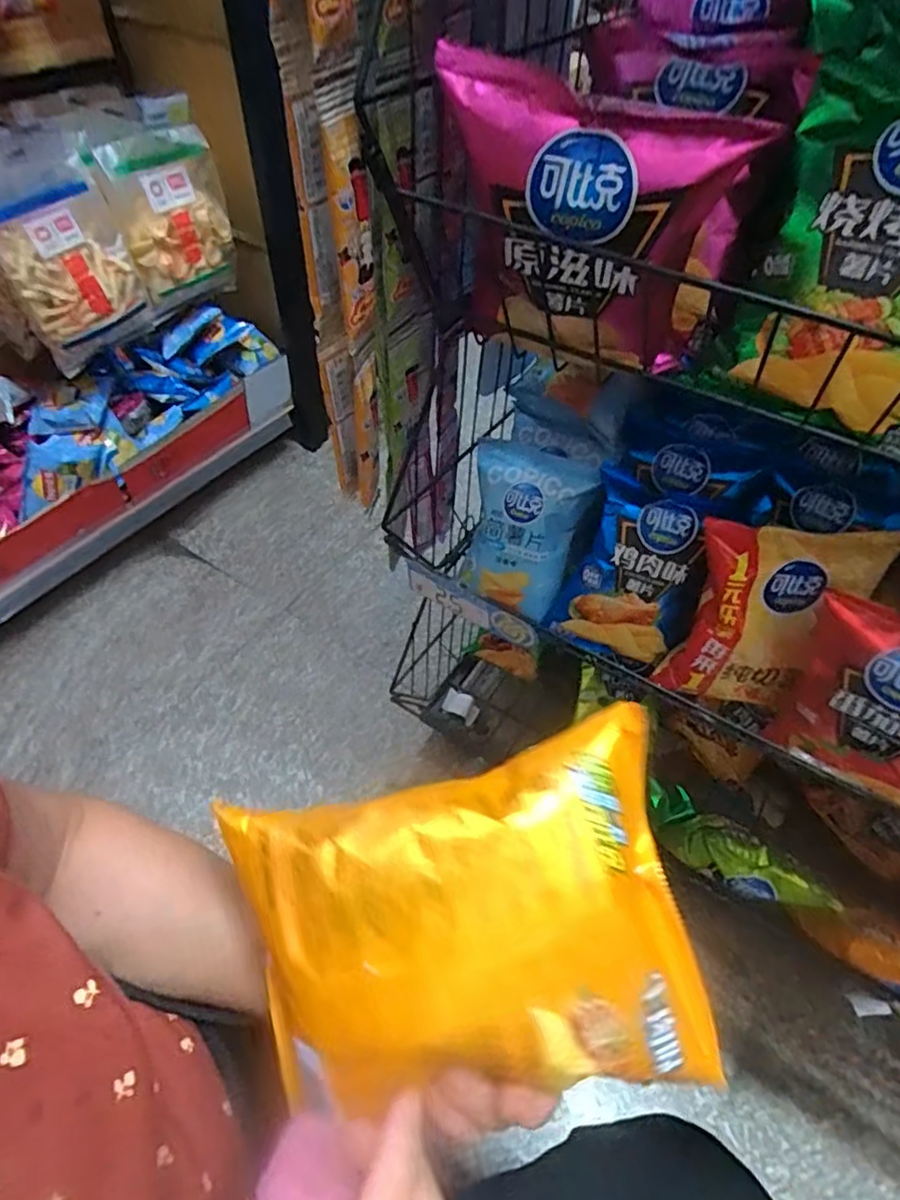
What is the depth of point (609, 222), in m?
0.337
